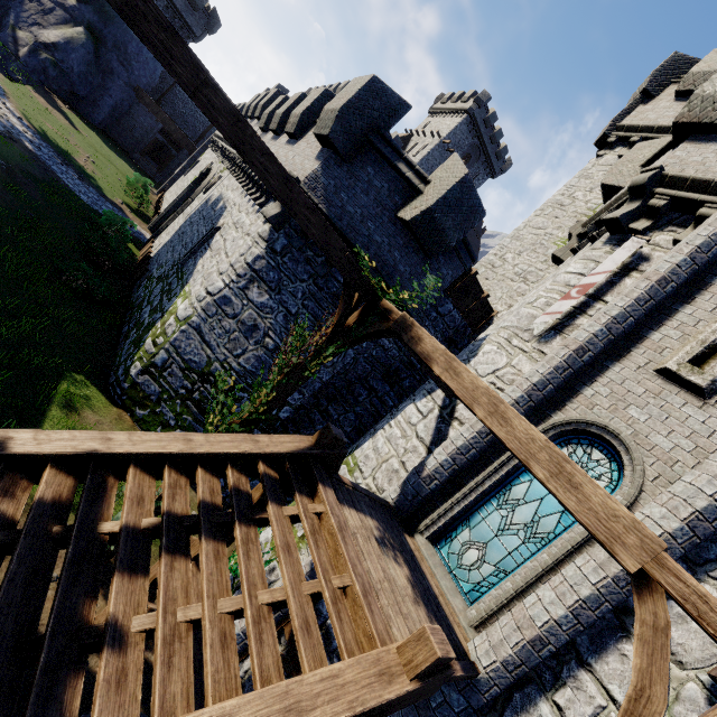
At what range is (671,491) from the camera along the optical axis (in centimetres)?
517

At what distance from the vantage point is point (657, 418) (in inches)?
239

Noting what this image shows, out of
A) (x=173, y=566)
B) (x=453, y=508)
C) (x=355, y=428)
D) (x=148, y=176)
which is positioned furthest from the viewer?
(x=148, y=176)

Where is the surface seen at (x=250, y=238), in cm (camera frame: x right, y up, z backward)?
(-334, 372, -1106)

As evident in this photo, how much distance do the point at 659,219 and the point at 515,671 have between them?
9276mm

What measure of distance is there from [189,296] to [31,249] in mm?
7123

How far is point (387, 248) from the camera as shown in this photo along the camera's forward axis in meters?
9.51

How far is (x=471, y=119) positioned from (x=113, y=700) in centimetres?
6039

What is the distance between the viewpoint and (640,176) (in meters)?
8.32

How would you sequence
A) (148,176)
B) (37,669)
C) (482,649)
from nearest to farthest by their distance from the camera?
(37,669) < (482,649) < (148,176)

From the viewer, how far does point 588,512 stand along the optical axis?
117 inches

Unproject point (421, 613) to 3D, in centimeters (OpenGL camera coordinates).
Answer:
(90, -362, -510)

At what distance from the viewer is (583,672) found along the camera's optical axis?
5004mm

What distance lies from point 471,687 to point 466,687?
0.06 metres

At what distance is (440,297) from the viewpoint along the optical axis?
12.3m

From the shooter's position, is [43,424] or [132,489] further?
[43,424]

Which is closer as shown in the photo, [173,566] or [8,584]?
[8,584]

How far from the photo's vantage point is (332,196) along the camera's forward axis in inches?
382

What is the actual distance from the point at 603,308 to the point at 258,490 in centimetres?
742

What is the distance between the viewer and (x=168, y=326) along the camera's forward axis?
36.1 feet

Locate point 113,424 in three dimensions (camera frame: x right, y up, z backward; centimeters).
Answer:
(-700, -188, -1026)

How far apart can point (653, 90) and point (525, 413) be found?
53.8 feet

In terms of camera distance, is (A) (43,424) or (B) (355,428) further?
(B) (355,428)
